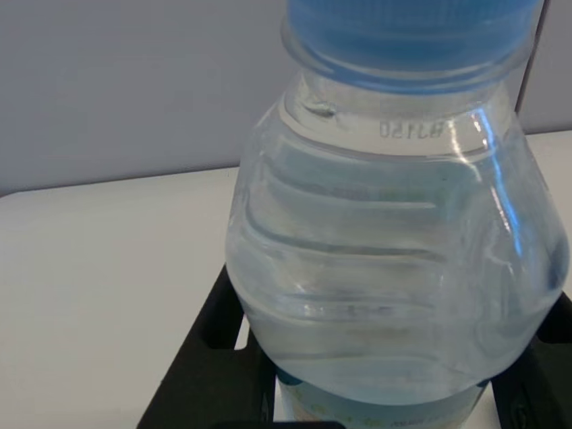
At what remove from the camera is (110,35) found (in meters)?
0.272

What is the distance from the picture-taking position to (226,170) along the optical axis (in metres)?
0.344

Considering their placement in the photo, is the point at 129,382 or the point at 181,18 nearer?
the point at 129,382

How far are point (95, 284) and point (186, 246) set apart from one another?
59 mm

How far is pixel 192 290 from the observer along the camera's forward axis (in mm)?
271

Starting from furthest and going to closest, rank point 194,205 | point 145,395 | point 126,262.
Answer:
point 194,205 > point 126,262 > point 145,395

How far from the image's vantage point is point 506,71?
294mm

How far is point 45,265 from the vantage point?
306 mm

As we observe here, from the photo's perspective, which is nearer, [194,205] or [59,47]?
[59,47]

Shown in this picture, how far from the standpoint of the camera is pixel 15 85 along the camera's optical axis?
29.7cm

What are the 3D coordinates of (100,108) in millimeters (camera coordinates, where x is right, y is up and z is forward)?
(-121, 70, 309)

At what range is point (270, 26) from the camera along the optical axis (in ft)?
0.880

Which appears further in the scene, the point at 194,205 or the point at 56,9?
the point at 194,205

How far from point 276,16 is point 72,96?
5.62 inches

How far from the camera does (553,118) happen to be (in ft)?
1.023

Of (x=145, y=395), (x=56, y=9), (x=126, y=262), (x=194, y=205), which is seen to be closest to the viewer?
(x=145, y=395)

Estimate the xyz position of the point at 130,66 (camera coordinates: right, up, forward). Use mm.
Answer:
(-95, 91, 286)

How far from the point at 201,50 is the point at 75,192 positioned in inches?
6.10

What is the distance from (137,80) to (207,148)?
65 millimetres

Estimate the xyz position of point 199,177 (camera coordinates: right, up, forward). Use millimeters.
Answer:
(-64, 28, 344)

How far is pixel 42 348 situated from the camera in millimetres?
261

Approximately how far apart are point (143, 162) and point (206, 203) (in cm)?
6.2

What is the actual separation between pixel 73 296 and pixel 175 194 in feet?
0.316
